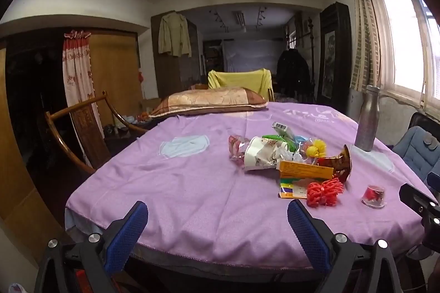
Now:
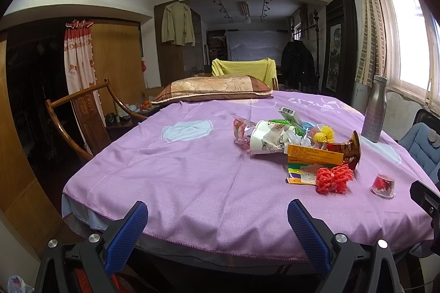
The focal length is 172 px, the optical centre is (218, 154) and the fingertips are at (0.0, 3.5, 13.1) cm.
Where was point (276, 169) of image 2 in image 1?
[269, 184]
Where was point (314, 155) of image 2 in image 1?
[305, 170]
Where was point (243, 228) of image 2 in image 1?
[238, 240]
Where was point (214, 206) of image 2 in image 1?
[210, 220]
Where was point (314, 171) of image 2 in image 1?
[306, 185]
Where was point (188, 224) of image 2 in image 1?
[186, 238]
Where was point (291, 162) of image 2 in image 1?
[284, 177]
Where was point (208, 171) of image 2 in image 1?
[204, 187]
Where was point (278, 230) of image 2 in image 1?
[269, 242]
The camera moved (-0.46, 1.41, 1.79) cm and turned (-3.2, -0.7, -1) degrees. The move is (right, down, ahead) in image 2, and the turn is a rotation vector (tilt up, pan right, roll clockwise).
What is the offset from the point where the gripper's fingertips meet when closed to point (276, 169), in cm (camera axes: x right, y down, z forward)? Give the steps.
Match in image 1: (269, 184)
Lens distortion: small
Without the rotation = (269, 184) rotated by (3.2, 0.7, 1) degrees = (270, 175)
Disparity in x = 270 - 276 = -6 px, too small to triangulate
Estimated depth ≈ 29.8 cm
Right of the camera ≈ 10.4 cm
Down from the camera ≈ 2.7 cm
Offset = (right, down, depth) - fingertips = (10.4, 2.7, 29.8) - (0.0, 3.5, 13.1) = (10.4, -0.8, 16.7) cm
Would closing now pinch that exact spot? no
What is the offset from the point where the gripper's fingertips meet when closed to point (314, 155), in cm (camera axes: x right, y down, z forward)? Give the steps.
Match in image 1: (305, 170)
Lens distortion: too large to triangulate
Estimated depth ≈ 25.7 cm
Right of the camera ≈ 16.1 cm
Down from the camera ≈ 0.2 cm
Offset = (right, down, depth) - fingertips = (16.1, 0.2, 25.7) - (0.0, 3.5, 13.1) = (16.1, -3.3, 12.6) cm
Would closing now pinch that exact spot? no
